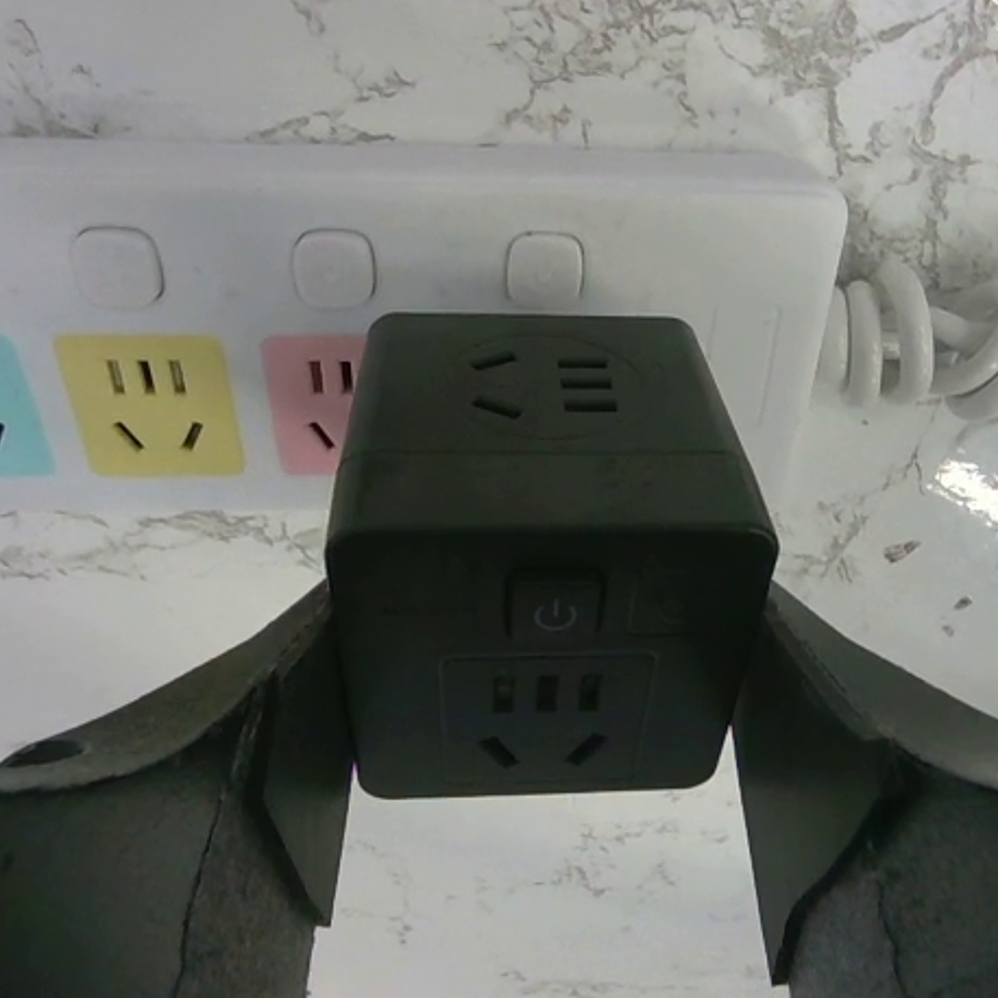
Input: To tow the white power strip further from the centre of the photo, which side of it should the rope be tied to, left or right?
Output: left
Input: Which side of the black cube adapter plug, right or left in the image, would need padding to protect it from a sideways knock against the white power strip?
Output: left
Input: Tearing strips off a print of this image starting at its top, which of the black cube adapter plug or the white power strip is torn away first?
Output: the white power strip
